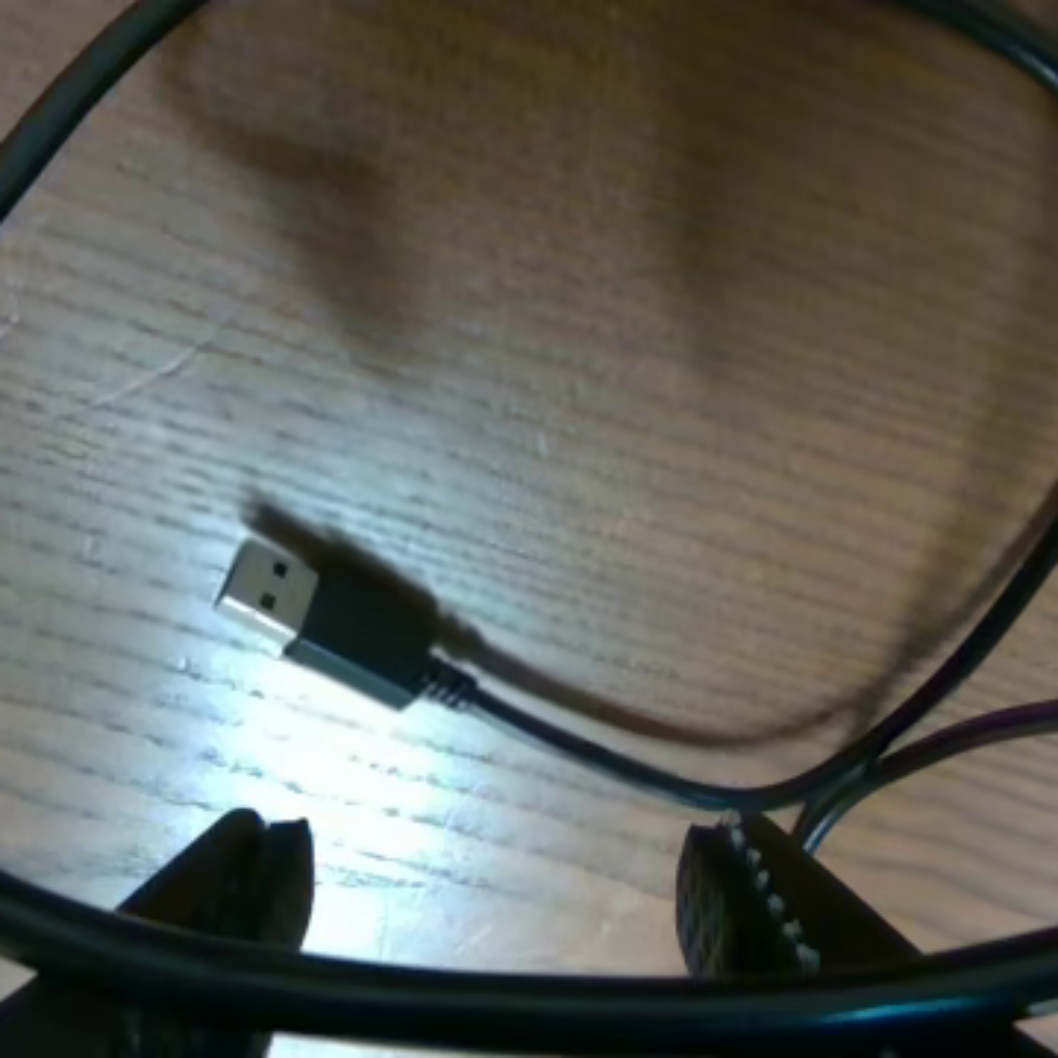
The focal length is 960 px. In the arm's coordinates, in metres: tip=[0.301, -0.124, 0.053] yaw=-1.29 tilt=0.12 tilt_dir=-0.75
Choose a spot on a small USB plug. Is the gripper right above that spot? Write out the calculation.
Small USB plug: pixel (351, 627)
Going straight down, the gripper lands at: (452, 589)
Error right in the image ≈ -0.016 m
Error up in the image ≈ -0.002 m
Image right, in the arm's axes = (cos(yaw), sin(yaw)) = (cos(-1.29), sin(-1.29)) = (0.277, -0.961)
Image up, in the arm's axes = (-sin(yaw), cos(yaw)) = (0.961, 0.277)
Move = error right · image right + error up · image up = -0.016 · (0.277, -0.961) + (-0.002) · (0.961, 0.277) = (-0.006, 0.015) m
New position = tip + move = (0.301, -0.124) + (-0.006, 0.015) = (0.295, -0.109) m
Distance to move = √((-0.006)² + 0.015²) = 0.016 m
Lined up (within 0.02 m)? 0.016 < 0.02, so yes
